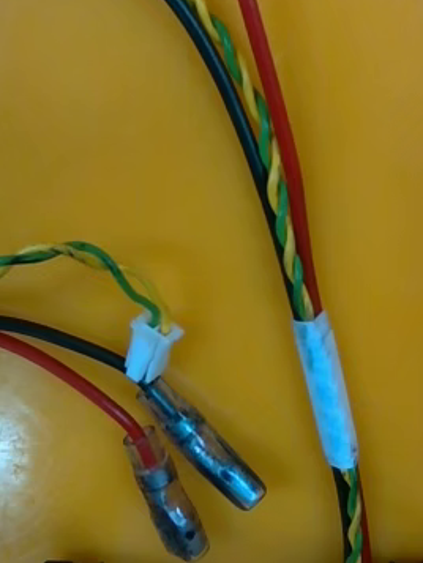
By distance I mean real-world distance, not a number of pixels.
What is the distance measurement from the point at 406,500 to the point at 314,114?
6.1 centimetres

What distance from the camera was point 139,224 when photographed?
0.083 metres

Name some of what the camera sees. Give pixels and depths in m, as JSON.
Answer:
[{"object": "white sleeve", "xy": [327, 388], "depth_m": 0.085}]

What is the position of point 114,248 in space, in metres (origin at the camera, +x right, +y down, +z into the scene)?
(-0.013, -0.004, 0.084)

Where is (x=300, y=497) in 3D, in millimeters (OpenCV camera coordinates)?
(14, 34, 97)

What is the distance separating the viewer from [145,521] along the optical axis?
0.331 ft

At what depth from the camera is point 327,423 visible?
0.087 m

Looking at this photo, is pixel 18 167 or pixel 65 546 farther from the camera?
pixel 65 546

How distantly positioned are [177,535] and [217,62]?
68mm

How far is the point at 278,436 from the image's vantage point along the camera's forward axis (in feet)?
0.306

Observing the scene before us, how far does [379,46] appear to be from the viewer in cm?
7.3

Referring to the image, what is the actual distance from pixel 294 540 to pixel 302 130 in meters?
0.065

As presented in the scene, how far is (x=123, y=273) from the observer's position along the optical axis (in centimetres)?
8.0

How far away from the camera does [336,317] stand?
86mm

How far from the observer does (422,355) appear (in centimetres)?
8.7

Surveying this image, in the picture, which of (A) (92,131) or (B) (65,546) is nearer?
(A) (92,131)

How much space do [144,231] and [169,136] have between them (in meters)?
0.013
